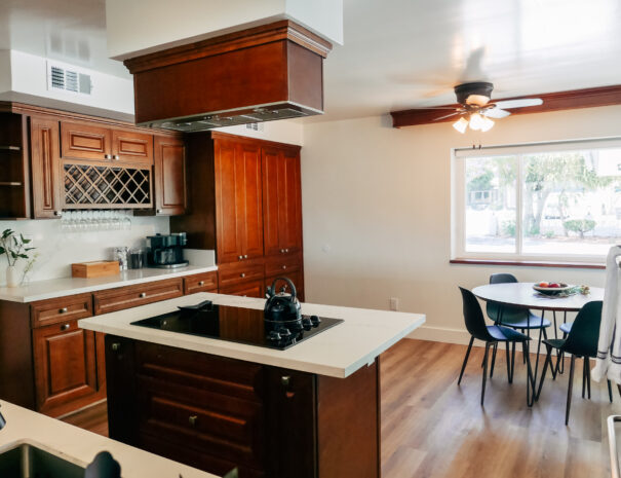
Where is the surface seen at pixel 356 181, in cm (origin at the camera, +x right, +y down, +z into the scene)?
(53, -66, 559)

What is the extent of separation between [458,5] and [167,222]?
346 centimetres

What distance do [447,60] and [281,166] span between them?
256cm

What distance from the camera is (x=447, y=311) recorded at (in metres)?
5.17

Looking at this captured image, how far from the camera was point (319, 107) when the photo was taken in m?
2.19

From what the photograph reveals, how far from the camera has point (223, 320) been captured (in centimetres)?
242

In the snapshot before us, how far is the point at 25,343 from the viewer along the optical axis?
3.27 metres

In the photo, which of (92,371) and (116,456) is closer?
(116,456)

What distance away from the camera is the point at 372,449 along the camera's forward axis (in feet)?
7.51

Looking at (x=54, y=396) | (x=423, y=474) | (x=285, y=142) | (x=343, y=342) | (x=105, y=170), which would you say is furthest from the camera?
(x=285, y=142)

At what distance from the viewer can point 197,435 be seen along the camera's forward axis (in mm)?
2221

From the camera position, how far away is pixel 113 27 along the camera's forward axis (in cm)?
226

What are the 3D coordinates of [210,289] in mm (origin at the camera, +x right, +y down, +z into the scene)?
(-934, 472, 4586)

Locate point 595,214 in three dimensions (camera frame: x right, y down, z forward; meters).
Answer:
(2.71, -0.23, 4.64)

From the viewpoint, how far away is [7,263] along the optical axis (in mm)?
3676

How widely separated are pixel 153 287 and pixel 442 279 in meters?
2.93

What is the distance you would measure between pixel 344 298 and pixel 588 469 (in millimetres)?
3348

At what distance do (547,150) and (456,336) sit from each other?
206 centimetres

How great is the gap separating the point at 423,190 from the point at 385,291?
1195mm

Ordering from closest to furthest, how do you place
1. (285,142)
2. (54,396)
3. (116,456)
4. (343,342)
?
(116,456) < (343,342) < (54,396) < (285,142)

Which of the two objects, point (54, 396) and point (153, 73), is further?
point (54, 396)

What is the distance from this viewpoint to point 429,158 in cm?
516

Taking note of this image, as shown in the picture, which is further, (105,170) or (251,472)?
(105,170)
